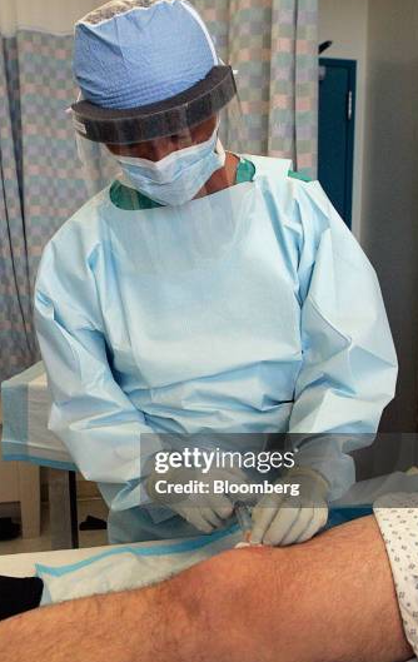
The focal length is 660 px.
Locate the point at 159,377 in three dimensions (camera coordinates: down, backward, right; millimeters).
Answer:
(77, -1107, -83)

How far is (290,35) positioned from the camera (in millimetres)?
1956

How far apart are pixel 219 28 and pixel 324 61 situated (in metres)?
0.76

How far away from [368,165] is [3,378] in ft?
5.82

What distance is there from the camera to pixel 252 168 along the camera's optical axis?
116 centimetres

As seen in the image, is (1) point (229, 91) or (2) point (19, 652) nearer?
(2) point (19, 652)

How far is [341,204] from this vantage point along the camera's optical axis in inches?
109

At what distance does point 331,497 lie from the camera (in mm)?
1049

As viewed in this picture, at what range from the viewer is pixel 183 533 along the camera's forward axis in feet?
4.09

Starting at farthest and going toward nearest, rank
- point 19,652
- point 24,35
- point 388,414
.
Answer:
point 24,35 → point 388,414 → point 19,652

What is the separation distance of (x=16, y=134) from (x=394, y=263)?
157cm

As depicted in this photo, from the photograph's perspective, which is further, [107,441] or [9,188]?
[9,188]

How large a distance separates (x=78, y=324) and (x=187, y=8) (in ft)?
1.75

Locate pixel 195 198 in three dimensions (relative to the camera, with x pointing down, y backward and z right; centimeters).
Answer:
(-22, -109, -2)

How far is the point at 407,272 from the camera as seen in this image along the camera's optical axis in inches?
98.7

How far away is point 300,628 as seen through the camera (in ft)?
2.83

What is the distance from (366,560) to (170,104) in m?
0.70

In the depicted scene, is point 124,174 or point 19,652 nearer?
point 19,652

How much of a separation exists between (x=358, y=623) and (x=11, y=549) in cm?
191

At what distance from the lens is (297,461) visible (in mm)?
1047

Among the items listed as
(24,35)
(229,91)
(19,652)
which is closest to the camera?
(19,652)

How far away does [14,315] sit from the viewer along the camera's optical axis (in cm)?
274

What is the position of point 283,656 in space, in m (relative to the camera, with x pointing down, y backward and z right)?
(0.43, -0.86, 0.10)
